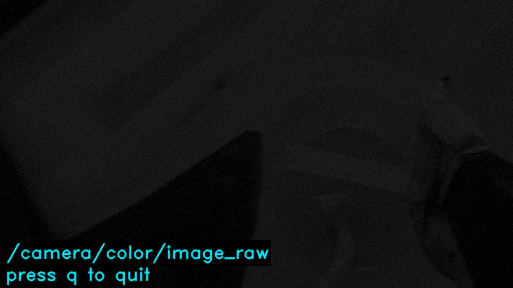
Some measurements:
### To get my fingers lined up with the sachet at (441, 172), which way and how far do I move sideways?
19mm to the right.

